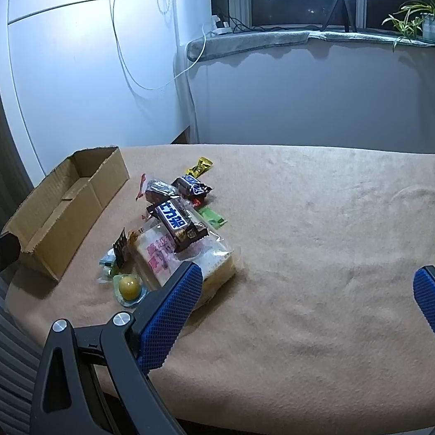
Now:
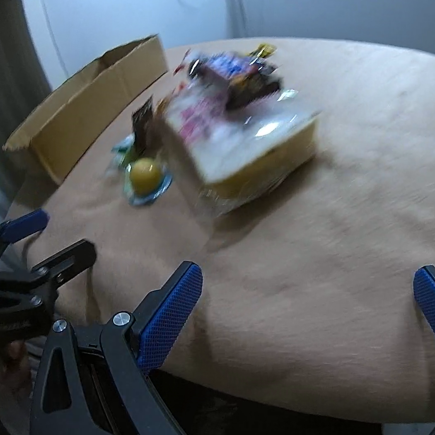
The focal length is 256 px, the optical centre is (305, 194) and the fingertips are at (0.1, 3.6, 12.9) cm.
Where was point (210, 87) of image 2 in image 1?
[163, 229]
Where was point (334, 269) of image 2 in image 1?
[246, 347]
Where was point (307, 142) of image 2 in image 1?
[228, 268]
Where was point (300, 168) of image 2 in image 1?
[225, 284]
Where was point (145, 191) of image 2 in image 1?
[131, 298]
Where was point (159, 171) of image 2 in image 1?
[138, 285]
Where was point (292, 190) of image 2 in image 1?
[221, 299]
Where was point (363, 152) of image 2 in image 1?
[268, 267]
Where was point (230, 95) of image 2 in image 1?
[177, 242]
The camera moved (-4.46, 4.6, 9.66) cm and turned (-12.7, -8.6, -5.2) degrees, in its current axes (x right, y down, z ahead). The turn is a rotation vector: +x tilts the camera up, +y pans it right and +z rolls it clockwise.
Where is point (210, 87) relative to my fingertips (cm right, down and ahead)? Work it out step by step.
In image 1: (163, 229)
Lens distortion: too large to triangulate
Depth ≈ 16.2 cm
Right of the camera ≈ -6.7 cm
Down from the camera ≈ -7.6 cm
Offset = (right, down, depth) - fingertips = (-6.7, -7.6, 16.2) - (0.1, 3.6, 12.9) = (-6.8, -11.2, 3.3) cm
If I closed now, would that point be between the fingertips? no
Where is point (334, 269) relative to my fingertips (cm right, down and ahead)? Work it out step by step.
In image 1: (246, 347)
Lens distortion: too large to triangulate
Depth ≈ 12.4 cm
Right of the camera ≈ 1.4 cm
Down from the camera ≈ 3.8 cm
Offset = (right, down, depth) - fingertips = (1.4, 3.8, 12.4) - (0.1, 3.6, 12.9) = (1.3, 0.2, -0.5) cm
If I closed now, would that point be between the fingertips? yes
